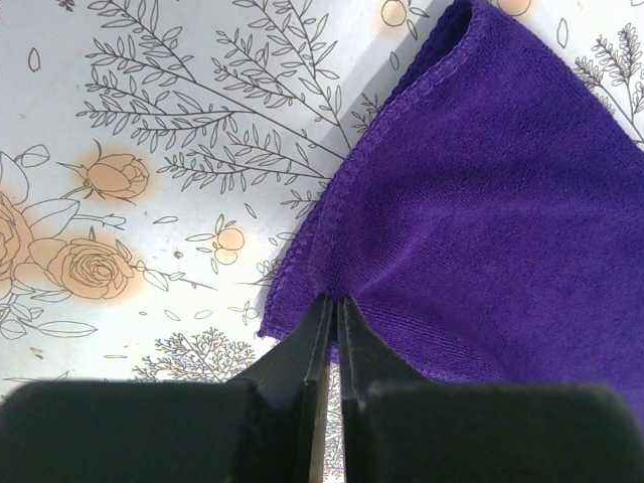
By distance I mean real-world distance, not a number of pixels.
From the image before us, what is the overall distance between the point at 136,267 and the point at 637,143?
0.21m

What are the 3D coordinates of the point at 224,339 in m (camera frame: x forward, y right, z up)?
(0.191, -0.042, -0.043)

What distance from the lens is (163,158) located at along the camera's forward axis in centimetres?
14.9

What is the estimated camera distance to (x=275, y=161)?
6.14 inches

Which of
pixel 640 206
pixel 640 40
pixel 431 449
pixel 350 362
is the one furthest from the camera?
pixel 640 206

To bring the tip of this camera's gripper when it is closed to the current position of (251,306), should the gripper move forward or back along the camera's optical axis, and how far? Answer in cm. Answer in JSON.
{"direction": "forward", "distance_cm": 3.6}

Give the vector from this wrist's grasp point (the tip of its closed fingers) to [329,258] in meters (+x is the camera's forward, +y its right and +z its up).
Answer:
(0.008, -0.002, 0.015)

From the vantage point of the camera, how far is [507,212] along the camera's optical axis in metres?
0.17

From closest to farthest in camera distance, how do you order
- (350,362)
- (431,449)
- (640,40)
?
(431,449) → (350,362) → (640,40)

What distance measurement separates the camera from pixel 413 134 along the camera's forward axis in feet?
0.51

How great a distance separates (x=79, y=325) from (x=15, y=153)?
70 mm

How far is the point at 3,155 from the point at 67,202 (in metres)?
0.02

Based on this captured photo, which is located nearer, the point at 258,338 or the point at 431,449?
the point at 431,449

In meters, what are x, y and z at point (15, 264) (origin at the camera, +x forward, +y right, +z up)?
(0.159, -0.110, -0.008)

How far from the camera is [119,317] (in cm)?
17.7

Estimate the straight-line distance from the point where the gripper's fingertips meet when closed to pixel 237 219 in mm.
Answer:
49

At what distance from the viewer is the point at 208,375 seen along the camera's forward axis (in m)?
0.20

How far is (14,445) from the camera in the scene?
3.2cm

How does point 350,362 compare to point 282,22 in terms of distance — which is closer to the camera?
point 350,362

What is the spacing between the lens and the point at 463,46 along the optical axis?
0.456ft

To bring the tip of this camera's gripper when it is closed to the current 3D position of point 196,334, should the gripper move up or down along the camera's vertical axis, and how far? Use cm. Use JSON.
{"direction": "down", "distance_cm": 1.9}

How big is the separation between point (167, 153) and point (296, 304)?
3.04 inches

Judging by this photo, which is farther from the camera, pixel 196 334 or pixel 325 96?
pixel 196 334

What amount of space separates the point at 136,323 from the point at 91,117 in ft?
0.27

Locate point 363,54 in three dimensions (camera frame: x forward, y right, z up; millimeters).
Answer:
(144, 14, 62)

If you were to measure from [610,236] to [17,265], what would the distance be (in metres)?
0.24

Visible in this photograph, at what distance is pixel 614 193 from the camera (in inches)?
7.03
